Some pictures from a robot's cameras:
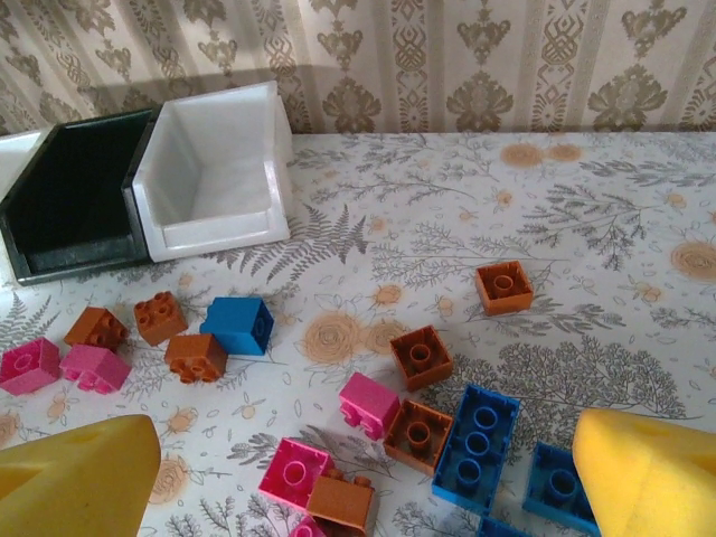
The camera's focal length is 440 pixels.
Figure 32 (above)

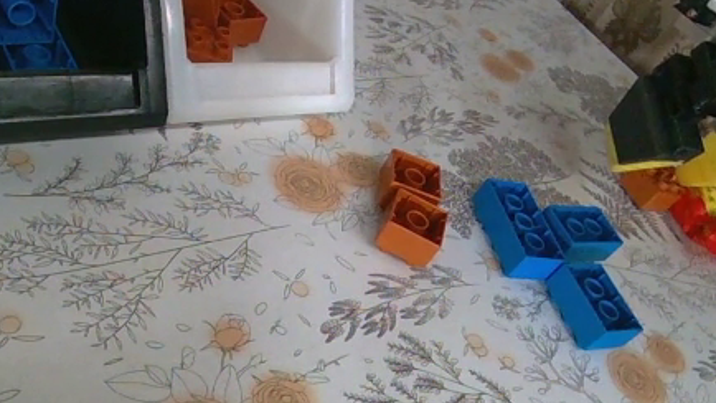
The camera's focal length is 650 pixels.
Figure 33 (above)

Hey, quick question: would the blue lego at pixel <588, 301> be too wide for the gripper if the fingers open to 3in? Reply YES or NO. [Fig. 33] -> NO
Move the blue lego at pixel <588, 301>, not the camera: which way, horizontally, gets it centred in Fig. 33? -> left
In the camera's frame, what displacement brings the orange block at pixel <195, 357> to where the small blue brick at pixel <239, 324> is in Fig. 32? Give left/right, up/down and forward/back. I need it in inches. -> right 1.1in, up 0.8in, forward 0.5in
